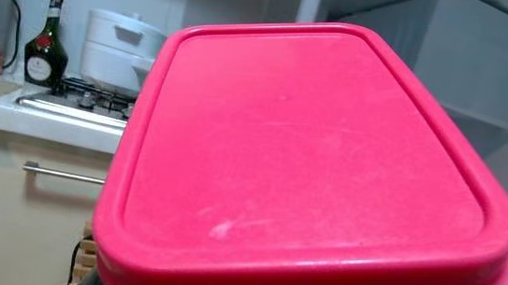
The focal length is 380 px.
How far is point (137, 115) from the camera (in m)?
0.067
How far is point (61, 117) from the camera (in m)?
0.563
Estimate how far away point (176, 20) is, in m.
1.050
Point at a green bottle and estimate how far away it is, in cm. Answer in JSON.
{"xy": [46, 59], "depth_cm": 90.1}
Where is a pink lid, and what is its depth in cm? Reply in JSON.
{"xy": [291, 177], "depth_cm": 5.8}
